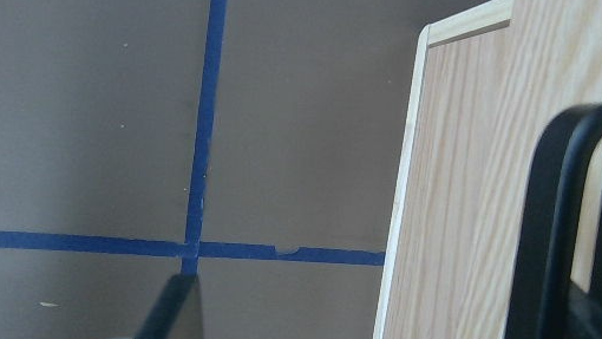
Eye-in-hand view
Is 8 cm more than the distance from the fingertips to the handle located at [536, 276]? yes
